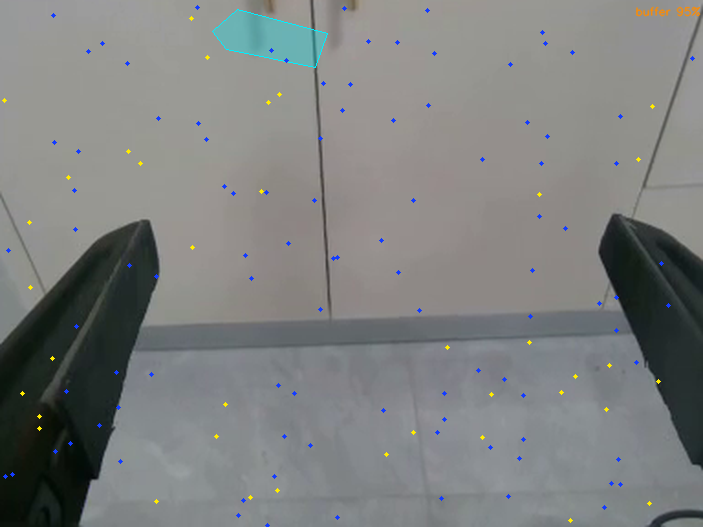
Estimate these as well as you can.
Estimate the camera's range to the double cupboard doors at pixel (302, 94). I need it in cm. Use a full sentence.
The camera's distance to the double cupboard doors at pixel (302, 94) comes out to 68.4 cm.

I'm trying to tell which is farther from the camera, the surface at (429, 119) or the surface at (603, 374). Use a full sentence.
Ranking the surface at (429, 119) and the surface at (603, 374) by depth, the farther comes out as the surface at (603, 374).

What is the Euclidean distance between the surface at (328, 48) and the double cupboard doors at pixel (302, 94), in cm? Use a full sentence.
The distance from the surface at (328, 48) to the double cupboard doors at pixel (302, 94) is 6.1 cm.

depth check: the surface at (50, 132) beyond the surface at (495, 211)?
no

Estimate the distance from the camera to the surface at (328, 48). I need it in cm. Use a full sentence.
The surface at (328, 48) sits 64.9 cm from the camera.

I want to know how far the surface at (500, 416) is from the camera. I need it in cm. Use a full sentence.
The picture puts the surface at (500, 416) at a depth of 93.5 cm.

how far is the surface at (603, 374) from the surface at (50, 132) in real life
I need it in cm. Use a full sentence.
Measured in 3D, the distance from the surface at (50, 132) to the surface at (603, 374) is 89.4 cm.

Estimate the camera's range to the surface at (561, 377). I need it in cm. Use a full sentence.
The surface at (561, 377) sits 98.8 cm from the camera.

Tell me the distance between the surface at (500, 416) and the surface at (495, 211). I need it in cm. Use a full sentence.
The surface at (500, 416) and the surface at (495, 211) are 33.8 cm apart.

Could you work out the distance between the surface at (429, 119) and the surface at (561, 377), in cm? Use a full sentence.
From the surface at (429, 119) to the surface at (561, 377) it is 52.0 cm.

